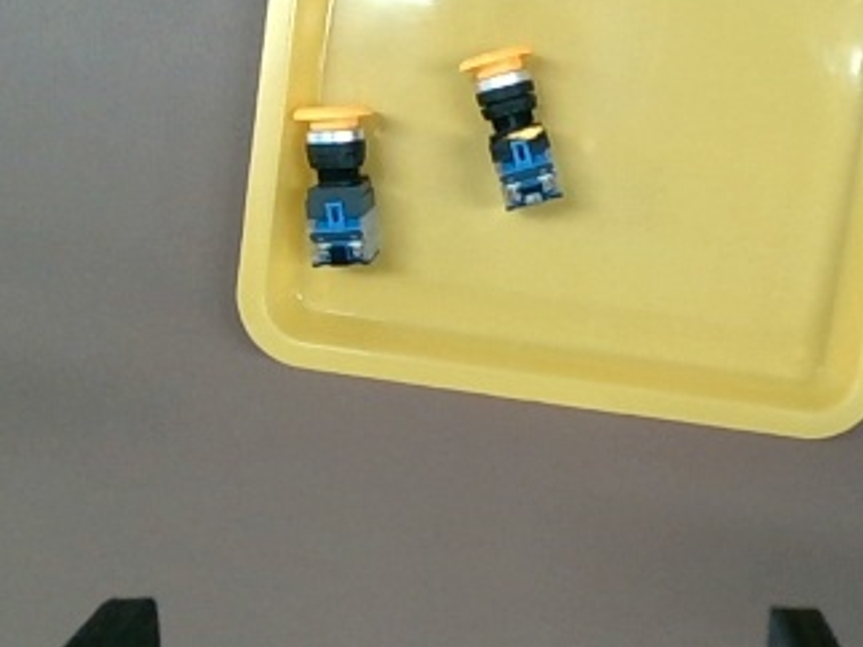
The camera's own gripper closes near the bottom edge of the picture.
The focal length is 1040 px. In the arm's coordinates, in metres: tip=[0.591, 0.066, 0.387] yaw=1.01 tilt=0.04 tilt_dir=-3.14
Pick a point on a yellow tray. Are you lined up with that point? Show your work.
Yellow tray: at (722, 223)
Going straight down, the gripper lands at: (528, 302)
Error right in the image ≈ 0.103 m
Error up in the image ≈ 0.040 m
Image right, in the arm's axes = (cos(yaw), sin(yaw)) = (cos(1.01), sin(1.01)) = (0.532, 0.847)
Image up, in the arm's axes = (-sin(yaw), cos(yaw)) = (-0.847, 0.532)
Move = error right · image right + error up · image up = 0.103 · (0.532, 0.847) + 0.040 · (-0.847, 0.532) = (0.021, 0.109) m
Target = tip + move = (0.591, 0.066) + (0.021, 0.109) = (0.612, 0.175) m
Distance to move = √(0.021² + 0.109²) = 0.111 m
Lined up (within 0.02 m)? 0.111 ≥ 0.02, so no
